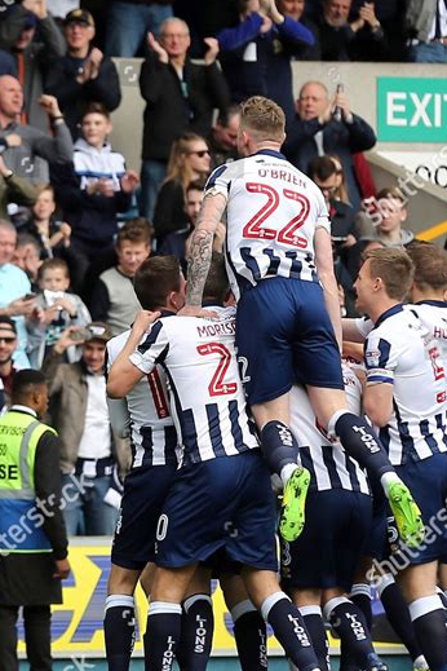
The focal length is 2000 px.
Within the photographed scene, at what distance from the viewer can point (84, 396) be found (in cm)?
1589

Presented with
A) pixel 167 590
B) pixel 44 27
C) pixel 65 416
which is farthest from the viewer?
pixel 44 27

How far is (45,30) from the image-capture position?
1871 centimetres

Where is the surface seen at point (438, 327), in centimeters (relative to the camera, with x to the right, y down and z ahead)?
(112, -4, 1037)

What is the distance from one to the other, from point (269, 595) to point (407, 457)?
1017 mm

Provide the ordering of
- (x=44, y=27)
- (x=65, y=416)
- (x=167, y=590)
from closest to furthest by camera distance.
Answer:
(x=167, y=590) < (x=65, y=416) < (x=44, y=27)

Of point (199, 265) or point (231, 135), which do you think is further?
point (231, 135)

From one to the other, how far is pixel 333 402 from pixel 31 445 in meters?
3.57

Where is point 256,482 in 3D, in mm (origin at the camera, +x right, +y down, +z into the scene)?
(166, 743, 10089)

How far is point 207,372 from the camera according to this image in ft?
32.9

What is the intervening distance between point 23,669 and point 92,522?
130 centimetres

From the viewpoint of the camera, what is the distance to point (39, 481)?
13.1m

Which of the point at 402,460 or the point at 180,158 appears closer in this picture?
the point at 402,460

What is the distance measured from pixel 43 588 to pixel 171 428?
3185 mm

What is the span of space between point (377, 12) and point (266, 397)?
12563 millimetres

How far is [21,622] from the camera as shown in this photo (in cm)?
1482

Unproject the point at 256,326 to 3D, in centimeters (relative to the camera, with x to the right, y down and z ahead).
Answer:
(17, -5, 1008)

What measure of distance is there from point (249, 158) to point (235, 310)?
81cm

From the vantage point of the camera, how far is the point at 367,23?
845 inches

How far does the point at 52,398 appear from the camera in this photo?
15.9 meters

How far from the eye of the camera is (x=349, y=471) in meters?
10.4

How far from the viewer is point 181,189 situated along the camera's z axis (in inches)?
687

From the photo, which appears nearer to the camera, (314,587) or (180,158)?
(314,587)
